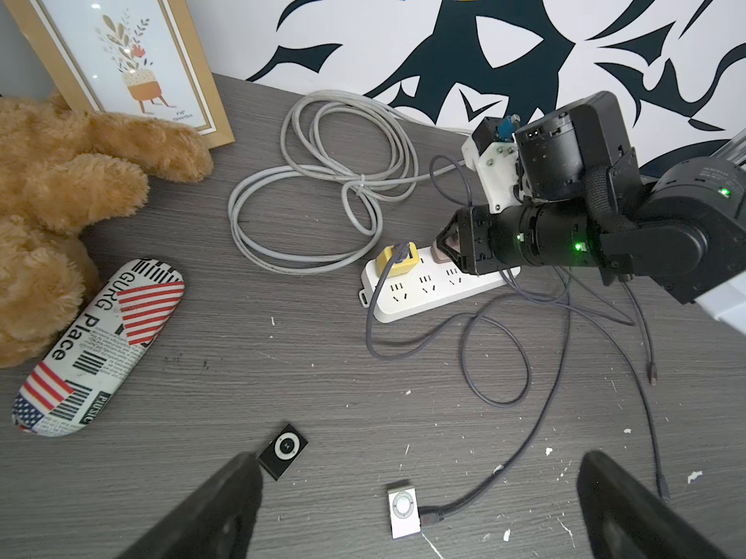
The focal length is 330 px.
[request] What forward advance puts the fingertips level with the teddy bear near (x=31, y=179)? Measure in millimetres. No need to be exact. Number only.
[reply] 224
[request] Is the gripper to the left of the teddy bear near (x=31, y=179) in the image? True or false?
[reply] False.
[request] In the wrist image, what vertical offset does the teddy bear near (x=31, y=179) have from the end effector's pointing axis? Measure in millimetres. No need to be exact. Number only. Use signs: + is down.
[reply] -37
